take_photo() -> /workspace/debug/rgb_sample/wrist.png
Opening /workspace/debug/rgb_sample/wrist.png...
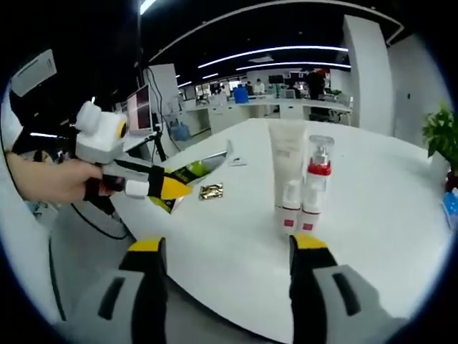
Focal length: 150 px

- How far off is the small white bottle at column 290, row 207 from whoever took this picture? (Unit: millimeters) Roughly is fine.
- ~192 mm
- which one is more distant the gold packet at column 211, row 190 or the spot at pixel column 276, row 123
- the gold packet at column 211, row 190
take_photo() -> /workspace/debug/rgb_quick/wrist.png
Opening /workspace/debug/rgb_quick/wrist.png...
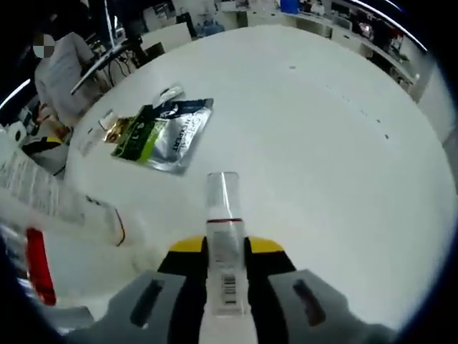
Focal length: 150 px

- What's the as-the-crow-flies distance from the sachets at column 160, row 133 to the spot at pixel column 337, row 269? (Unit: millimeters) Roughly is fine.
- ~271 mm
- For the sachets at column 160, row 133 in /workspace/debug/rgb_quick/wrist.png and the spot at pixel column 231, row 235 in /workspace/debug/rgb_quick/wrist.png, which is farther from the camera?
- the sachets at column 160, row 133 in /workspace/debug/rgb_quick/wrist.png
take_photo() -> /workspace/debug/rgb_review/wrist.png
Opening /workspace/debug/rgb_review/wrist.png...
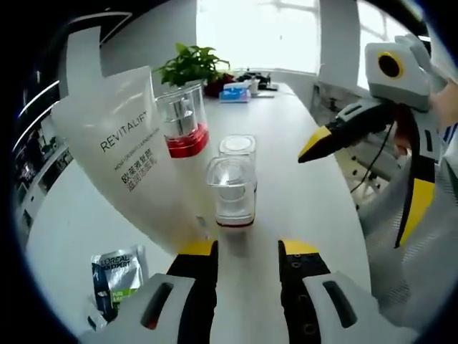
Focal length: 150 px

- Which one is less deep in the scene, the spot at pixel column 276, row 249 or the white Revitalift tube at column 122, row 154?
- the white Revitalift tube at column 122, row 154
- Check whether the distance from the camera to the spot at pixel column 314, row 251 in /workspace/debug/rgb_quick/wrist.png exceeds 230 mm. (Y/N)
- N
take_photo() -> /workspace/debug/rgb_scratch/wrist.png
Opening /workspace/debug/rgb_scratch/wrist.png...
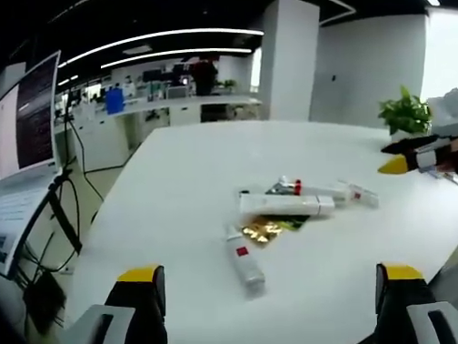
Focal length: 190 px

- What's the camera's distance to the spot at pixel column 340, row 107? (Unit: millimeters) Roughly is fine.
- ~2653 mm
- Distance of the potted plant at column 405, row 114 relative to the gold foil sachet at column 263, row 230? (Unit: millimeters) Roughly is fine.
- ~1009 mm
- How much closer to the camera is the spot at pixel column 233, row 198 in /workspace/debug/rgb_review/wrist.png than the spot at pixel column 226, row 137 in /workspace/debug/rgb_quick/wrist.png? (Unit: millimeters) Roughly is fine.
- 86 mm
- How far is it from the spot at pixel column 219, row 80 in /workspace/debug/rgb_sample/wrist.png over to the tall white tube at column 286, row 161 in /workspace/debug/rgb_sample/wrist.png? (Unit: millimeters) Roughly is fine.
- ~5582 mm
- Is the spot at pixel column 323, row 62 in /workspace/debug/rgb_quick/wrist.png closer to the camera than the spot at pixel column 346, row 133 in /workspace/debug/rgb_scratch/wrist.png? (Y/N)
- Y
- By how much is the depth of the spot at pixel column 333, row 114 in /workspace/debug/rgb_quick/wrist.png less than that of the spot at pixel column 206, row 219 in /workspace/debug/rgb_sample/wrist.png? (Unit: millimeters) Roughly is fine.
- 145 mm
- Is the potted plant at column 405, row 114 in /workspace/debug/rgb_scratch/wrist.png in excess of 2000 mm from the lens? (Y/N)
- N
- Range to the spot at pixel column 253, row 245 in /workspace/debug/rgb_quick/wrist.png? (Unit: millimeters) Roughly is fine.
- ~94 mm
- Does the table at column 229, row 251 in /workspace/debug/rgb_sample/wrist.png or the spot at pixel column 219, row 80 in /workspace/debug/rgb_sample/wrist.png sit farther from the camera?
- the spot at pixel column 219, row 80 in /workspace/debug/rgb_sample/wrist.png
